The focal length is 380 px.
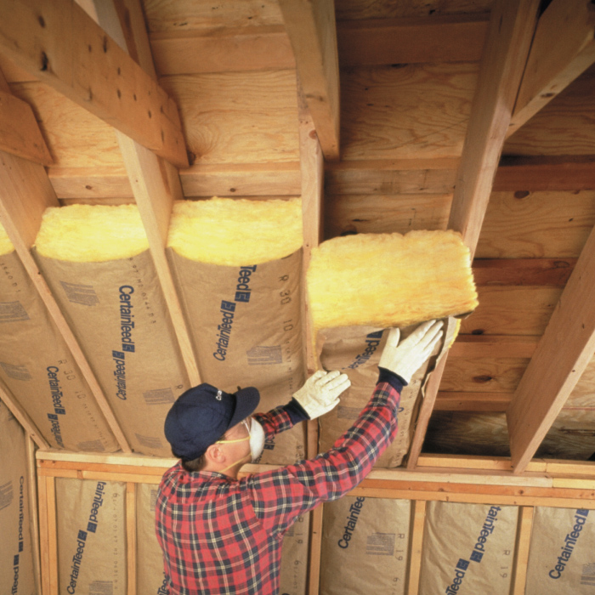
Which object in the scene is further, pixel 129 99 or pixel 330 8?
pixel 129 99

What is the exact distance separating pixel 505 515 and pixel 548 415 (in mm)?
937

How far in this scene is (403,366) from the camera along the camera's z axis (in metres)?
1.30

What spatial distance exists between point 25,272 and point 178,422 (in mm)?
933

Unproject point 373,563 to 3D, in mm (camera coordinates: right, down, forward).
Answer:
(478, 1669, 2404)

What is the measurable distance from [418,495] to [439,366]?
1.18 m

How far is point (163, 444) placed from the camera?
2299 mm

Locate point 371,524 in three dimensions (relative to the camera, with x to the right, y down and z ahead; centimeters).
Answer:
(46, 142, 238)

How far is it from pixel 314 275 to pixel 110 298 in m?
0.95

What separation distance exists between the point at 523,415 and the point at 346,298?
142 cm

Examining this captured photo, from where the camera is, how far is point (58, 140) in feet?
4.64

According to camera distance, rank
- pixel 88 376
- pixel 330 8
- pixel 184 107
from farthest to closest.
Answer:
pixel 88 376 → pixel 184 107 → pixel 330 8

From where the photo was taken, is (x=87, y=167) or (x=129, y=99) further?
(x=87, y=167)

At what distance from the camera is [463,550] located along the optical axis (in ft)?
7.60

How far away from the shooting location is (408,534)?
93.5 inches

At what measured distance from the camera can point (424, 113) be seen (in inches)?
49.0

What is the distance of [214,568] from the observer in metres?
1.33

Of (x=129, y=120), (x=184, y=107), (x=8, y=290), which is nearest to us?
(x=129, y=120)

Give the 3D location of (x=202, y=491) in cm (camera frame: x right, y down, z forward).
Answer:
(-34, 69, 137)

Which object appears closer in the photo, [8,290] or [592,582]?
[8,290]

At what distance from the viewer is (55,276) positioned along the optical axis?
61.9 inches

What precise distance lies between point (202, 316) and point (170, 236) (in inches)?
15.1

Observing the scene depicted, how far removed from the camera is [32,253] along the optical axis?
4.94ft
